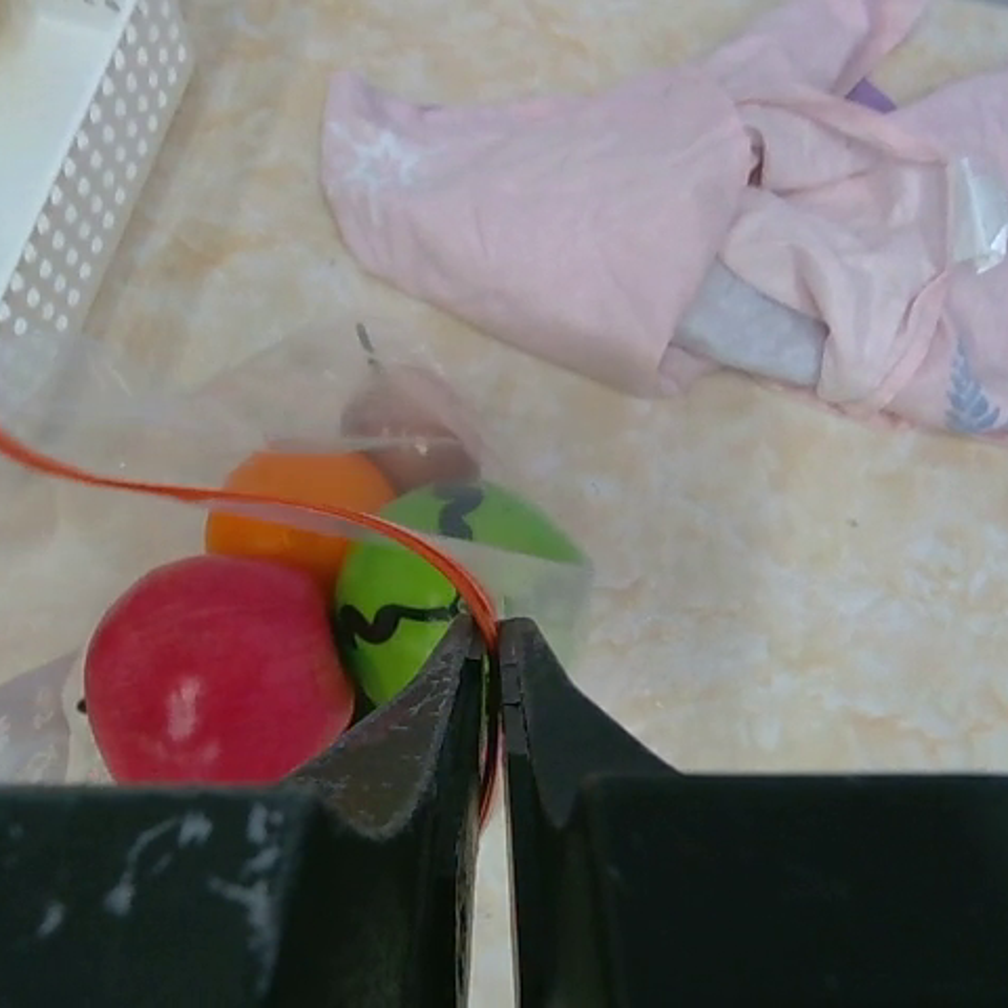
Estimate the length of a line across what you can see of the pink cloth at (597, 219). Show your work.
True size ≈ 31.0 cm
Edge pixels: (339, 219), (956, 219)
Size in pixels = 956 - 339 = 617 px
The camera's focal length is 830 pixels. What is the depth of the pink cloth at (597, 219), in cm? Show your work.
Distance = focal length * true size / size in pixels = 830 * 31.0 / 617 = 41.7 cm
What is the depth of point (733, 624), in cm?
42.3
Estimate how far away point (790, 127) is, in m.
0.410
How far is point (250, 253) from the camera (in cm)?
44.4
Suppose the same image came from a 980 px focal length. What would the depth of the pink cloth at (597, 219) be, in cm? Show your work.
Distance = focal length * true size / size in pixels = 980 * 31.0 / 617 = 49.2 cm
